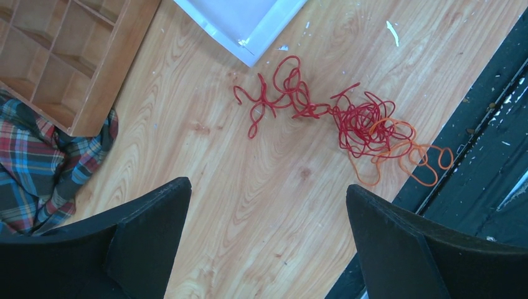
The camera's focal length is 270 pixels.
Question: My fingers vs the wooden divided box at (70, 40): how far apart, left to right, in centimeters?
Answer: left by 30.5

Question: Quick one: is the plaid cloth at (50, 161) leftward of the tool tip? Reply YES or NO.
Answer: YES

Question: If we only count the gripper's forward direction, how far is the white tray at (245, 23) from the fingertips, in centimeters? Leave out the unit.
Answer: 29.2

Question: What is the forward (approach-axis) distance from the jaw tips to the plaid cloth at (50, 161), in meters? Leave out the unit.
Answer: 0.172

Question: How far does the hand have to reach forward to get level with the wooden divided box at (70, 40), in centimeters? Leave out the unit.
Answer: 30.0

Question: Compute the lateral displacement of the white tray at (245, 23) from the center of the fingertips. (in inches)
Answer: left by 1.5

